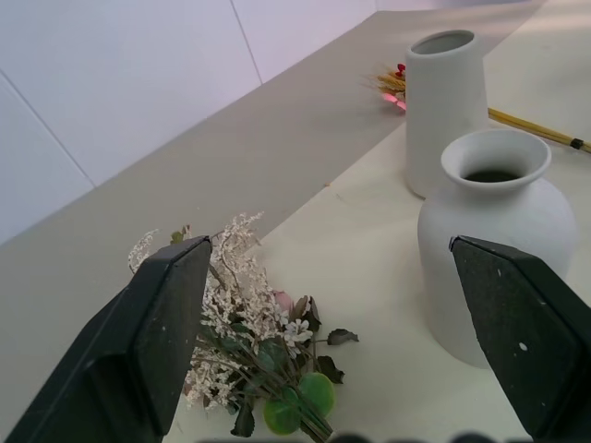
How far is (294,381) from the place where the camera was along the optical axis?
227 mm

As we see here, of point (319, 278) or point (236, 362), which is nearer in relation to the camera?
point (236, 362)

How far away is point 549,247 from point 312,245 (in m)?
0.220

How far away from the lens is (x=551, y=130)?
0.362m

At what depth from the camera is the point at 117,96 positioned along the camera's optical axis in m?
0.601

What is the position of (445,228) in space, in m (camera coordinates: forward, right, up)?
(0.183, 0.077, -0.003)

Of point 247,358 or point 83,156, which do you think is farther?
point 83,156

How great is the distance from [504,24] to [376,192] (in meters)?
0.494

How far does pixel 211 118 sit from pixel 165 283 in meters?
0.690

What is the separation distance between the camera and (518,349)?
74mm

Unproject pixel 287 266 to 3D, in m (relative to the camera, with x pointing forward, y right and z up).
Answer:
(0.351, -0.006, -0.042)

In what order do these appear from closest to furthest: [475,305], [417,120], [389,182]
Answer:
[475,305], [417,120], [389,182]

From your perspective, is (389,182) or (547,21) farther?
(547,21)

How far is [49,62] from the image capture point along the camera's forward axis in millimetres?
529

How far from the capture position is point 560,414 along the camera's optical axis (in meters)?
0.063

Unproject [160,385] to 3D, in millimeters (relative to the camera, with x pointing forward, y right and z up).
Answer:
(66, -25, -30)

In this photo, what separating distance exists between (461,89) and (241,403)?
27.8cm

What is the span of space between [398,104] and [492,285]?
458 mm

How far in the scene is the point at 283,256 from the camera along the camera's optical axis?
14.31 inches

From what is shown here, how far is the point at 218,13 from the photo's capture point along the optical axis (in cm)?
66.4

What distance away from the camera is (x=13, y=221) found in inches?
22.35

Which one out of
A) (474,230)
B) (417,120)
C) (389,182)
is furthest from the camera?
(389,182)
